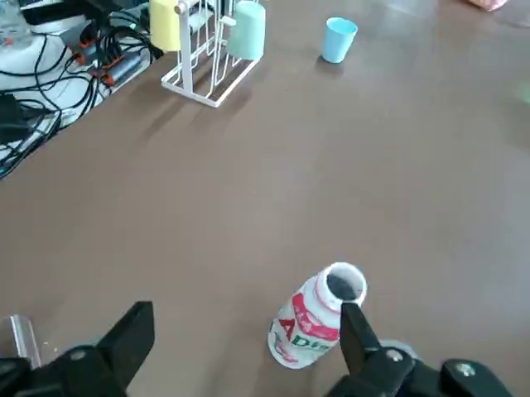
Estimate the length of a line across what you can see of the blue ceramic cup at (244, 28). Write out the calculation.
True size ≈ 6.2 cm
Edge pixels: (232, 26), (264, 33)
Size in pixels = √((264 - 232)² + (33 - 26)²) = 33 px
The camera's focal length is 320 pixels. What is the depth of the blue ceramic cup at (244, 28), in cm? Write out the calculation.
Depth = focal length · true size / size in pixels = 320 · 6.2 / 33 = 60.1 cm
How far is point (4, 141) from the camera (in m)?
0.522
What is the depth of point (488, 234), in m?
0.560
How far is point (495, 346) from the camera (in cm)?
44.3
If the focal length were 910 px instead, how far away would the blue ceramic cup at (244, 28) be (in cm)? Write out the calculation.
Depth = focal length · true size / size in pixels = 910 · 6.2 / 33 = 171.0 cm
